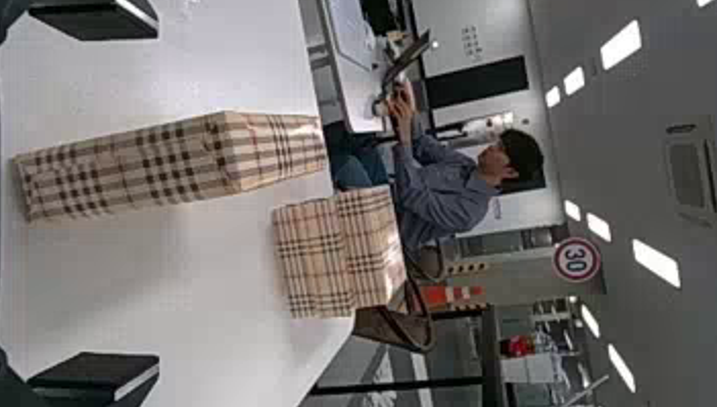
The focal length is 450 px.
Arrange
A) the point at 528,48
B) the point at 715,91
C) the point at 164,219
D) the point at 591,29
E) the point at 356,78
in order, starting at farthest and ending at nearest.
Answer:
the point at 528,48, the point at 591,29, the point at 715,91, the point at 356,78, the point at 164,219

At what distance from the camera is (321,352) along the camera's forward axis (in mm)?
467

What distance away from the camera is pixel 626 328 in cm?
645.4

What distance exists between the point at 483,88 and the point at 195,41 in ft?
34.635

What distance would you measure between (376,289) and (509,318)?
35.224 ft

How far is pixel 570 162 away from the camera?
8293mm

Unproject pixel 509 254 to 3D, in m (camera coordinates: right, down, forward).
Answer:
(2.760, 0.931, 8.031)

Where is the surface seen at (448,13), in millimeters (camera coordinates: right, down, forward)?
(2078, -4392, 10069)

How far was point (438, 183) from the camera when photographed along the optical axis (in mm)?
1861

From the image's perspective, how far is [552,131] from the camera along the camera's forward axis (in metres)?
9.718

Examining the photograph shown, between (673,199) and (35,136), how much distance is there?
497.2 centimetres

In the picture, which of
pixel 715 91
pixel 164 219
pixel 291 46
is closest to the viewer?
pixel 164 219

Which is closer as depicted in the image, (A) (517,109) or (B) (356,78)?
(B) (356,78)

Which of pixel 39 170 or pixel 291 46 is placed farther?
pixel 291 46

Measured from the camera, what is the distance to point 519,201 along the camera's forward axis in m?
10.187

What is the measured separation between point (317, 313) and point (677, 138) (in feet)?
14.239

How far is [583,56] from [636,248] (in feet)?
9.289

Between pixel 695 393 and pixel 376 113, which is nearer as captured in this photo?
pixel 376 113

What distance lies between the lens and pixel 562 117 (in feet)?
27.273

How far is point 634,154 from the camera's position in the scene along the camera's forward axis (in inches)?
191.95

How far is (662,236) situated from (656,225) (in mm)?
156

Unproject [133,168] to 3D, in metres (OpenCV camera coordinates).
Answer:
(-0.086, -0.013, 0.172)

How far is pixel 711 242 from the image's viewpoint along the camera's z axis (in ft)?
11.496
